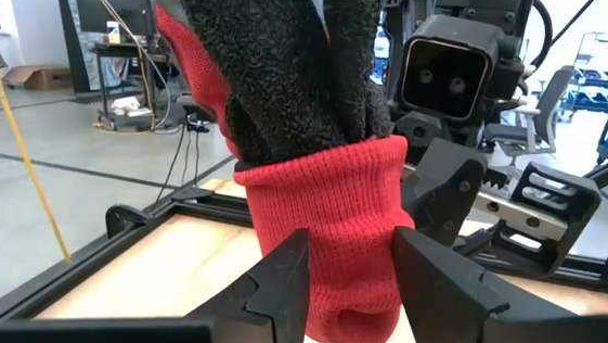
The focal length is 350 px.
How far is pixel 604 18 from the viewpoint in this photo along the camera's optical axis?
372.5 centimetres

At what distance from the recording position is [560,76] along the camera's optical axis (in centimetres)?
301.3

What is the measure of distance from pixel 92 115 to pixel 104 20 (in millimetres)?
1368

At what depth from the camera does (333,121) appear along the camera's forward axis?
10.2 centimetres

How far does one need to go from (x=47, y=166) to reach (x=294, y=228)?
12.505ft

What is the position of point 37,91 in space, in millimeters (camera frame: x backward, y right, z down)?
(-5413, -4025, -1200)

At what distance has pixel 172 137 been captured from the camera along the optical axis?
168.15 inches

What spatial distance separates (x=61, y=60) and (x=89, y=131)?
1739mm

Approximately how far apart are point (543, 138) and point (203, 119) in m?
3.259

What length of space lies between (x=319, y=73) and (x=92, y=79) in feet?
19.054

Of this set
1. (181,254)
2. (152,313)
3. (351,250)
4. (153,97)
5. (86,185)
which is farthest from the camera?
(153,97)

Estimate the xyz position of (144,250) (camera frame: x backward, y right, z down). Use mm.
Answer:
(-531, -239, 118)

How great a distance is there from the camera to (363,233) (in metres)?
0.102

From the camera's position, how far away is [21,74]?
5.012 m

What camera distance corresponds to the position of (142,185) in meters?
2.945

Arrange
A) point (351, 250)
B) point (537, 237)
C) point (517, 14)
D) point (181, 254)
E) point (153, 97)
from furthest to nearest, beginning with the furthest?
1. point (153, 97)
2. point (181, 254)
3. point (517, 14)
4. point (537, 237)
5. point (351, 250)

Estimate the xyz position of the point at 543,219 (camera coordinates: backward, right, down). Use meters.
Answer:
(-0.175, 0.123, 0.025)

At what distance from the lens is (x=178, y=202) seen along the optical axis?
650 mm

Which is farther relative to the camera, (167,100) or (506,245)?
(167,100)

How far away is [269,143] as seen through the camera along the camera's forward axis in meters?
0.104

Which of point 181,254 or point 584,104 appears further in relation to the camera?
point 584,104

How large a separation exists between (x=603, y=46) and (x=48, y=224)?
17.932 feet

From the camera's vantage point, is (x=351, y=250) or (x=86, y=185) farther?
(x=86, y=185)
